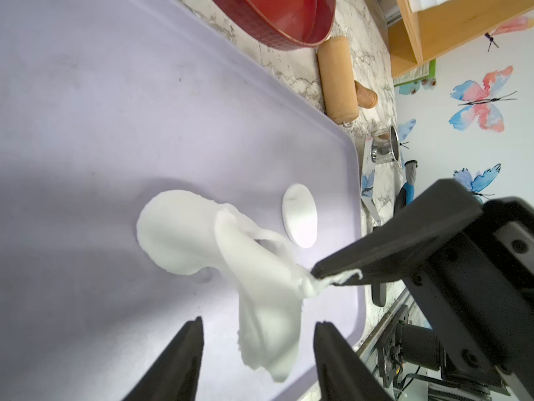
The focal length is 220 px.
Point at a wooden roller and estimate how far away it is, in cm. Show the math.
Pixel: (333, 54)
Edge pixels: (321, 82), (353, 77)
Size in pixels = sqrt((353 - 321)^2 + (82 - 77)^2) = 32 px
Real size: about 4.0 cm
Distance = focal length * real size / size in pixels = 220 * 4.0 / 32 = 27.5 cm
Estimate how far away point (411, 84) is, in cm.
68.4
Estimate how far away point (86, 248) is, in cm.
10.7
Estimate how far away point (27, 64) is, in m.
0.097
